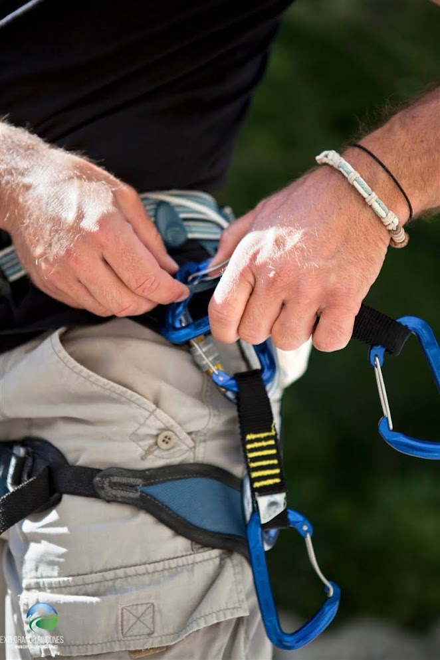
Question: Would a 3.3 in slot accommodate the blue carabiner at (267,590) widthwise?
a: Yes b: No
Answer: a: Yes

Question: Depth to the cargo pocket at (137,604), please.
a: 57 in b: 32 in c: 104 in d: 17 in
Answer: b: 32 in

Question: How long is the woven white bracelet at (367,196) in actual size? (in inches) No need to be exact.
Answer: 3 in

